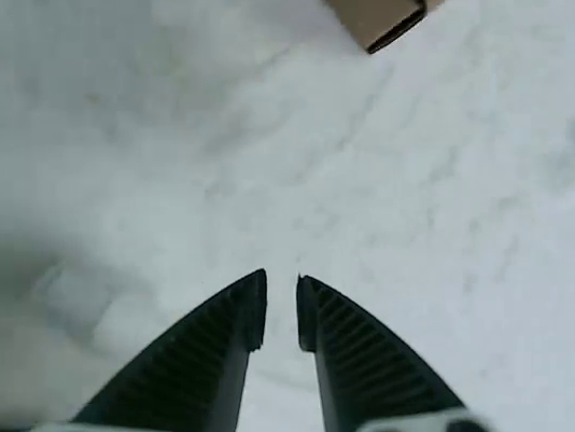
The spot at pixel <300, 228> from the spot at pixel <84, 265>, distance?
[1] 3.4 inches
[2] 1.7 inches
[1]
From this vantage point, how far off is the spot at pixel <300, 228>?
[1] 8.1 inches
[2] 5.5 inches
[1]
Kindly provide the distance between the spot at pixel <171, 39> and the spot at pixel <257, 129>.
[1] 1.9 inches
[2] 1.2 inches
[1]
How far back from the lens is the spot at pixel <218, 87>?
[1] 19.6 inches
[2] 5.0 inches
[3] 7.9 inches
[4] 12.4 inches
[3]
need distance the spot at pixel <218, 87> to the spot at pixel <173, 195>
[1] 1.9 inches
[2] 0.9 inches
[1]
